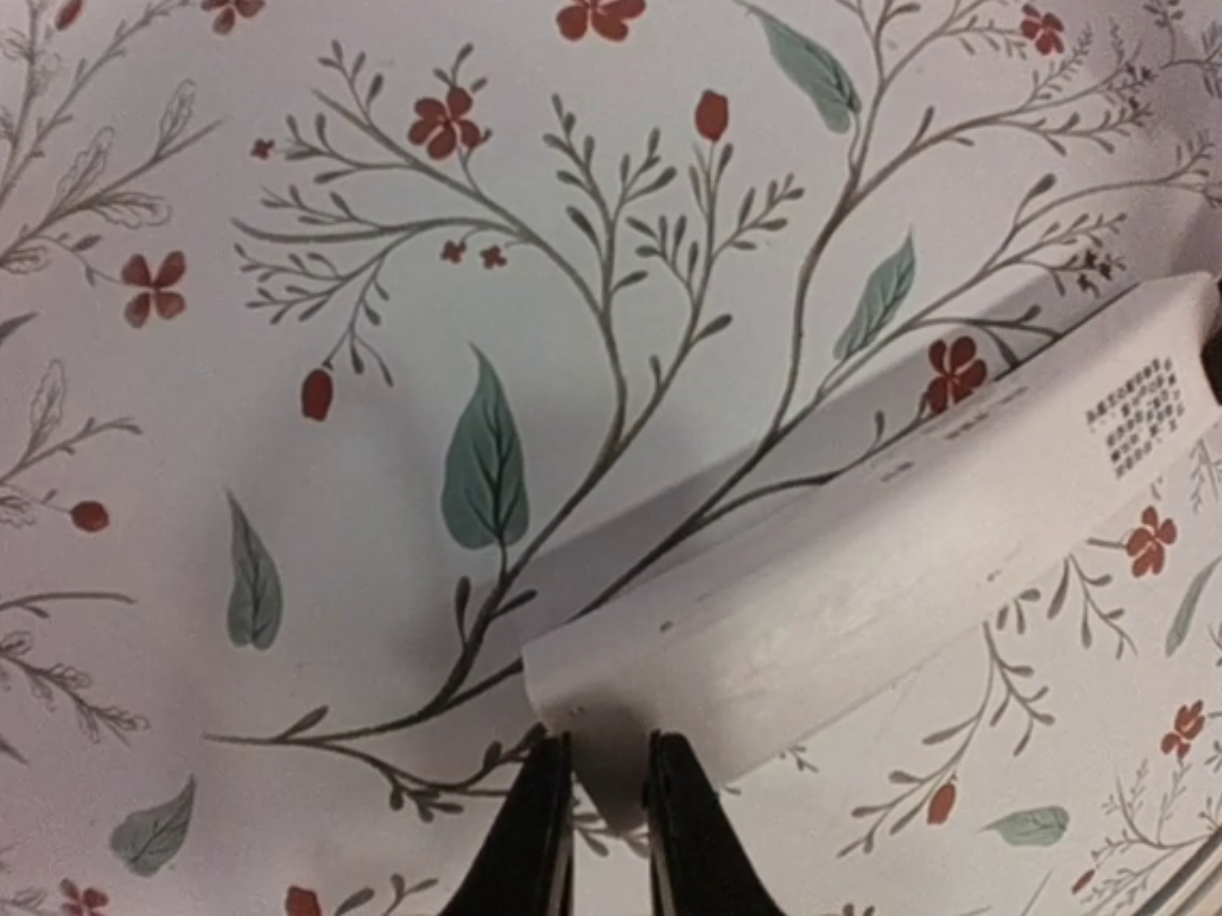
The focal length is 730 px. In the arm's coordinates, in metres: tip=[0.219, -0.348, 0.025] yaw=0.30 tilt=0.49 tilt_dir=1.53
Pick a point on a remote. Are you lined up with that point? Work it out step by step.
Remote: at (899, 531)
Going straight down, the gripper lands at: (613, 767)
Offset right in the picture ≈ 0.042 m
Offset up in the picture ≈ 0.032 m
Picture right, in the arm's axes = (cos(yaw), sin(yaw)) = (cos(0.30), sin(0.30)) = (0.955, 0.296)
Picture up, in the arm's axes = (-sin(yaw), cos(yaw)) = (-0.296, 0.955)
Move = offset right × picture right + offset up × picture up = 0.042 × (0.955, 0.296) + 0.032 × (-0.296, 0.955) = (0.031, 0.043) m
Target = tip + move = (0.219, -0.348) + (0.031, 0.043) = (0.250, -0.305) m
Length of the move = √(0.031² + 0.043²) = 0.053 m
Lined up (within 0.02 m)? 0.053 ≥ 0.02, so no
